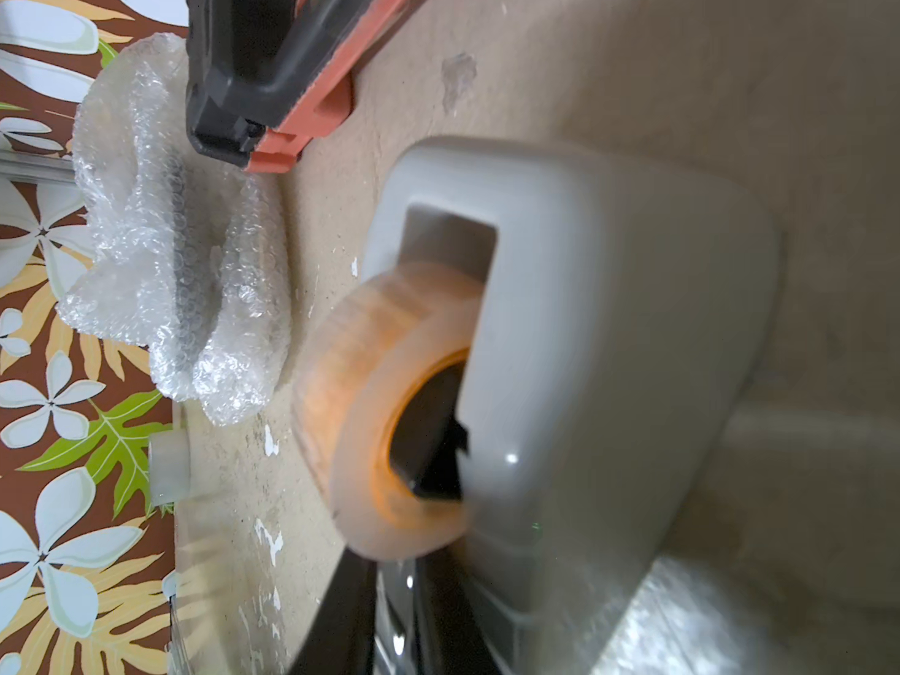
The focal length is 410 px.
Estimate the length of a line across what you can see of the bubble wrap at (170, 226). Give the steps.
Physical span ≈ 12.3 cm
Opposite edges: (86, 219), (284, 237)
Span in pixels = √((284 − 86)² + (237 − 219)²) = 199 px
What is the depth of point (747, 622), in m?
0.074
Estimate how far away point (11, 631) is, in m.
0.648
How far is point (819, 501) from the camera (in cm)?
6.6
